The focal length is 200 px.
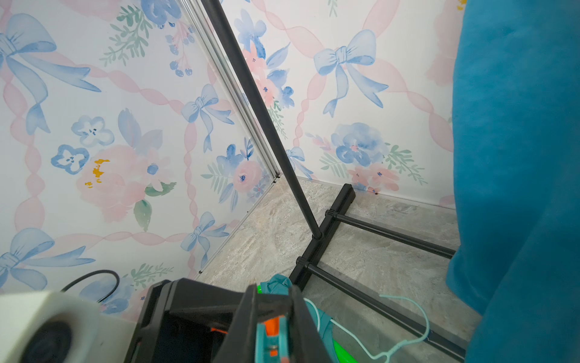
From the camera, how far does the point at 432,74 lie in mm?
373

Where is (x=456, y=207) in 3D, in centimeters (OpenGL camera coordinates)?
(28.6, -3.8, -32.2)

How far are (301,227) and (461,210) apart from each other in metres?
0.40

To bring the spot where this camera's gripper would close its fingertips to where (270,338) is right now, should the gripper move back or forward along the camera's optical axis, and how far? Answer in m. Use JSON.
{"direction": "back", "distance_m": 0.020}

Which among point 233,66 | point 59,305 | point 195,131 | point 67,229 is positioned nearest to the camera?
point 59,305

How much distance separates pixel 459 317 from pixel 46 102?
35.26 inches

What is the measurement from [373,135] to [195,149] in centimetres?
53.9

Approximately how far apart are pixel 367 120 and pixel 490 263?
0.34 meters

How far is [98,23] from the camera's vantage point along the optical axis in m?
0.46

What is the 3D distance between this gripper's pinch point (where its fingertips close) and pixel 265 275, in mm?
521

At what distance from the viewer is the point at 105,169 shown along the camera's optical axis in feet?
1.67

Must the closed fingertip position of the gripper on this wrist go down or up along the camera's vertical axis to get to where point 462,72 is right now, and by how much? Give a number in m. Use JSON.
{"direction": "up", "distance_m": 0.173}

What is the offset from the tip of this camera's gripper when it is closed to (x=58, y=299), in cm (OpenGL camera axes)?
(-8.9, 0.6, 1.3)

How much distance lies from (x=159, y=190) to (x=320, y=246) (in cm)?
49.4

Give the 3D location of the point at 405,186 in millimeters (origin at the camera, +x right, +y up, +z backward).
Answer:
(352, -11, -557)

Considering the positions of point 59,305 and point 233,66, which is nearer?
point 59,305

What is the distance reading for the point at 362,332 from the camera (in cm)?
40.1

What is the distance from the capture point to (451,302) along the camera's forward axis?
38.0cm

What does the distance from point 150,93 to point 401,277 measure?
75.5 centimetres

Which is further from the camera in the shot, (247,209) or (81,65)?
(247,209)

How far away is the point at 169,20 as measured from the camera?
0.56 meters

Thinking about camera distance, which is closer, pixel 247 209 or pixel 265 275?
pixel 265 275

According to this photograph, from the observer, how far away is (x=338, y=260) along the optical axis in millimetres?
518

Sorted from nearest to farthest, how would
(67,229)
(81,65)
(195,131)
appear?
(81,65)
(67,229)
(195,131)

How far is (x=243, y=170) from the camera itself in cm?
82.0

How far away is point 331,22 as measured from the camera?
41.8 centimetres

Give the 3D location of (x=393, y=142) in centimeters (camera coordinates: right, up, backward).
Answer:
(28.7, 9.0, -50.1)
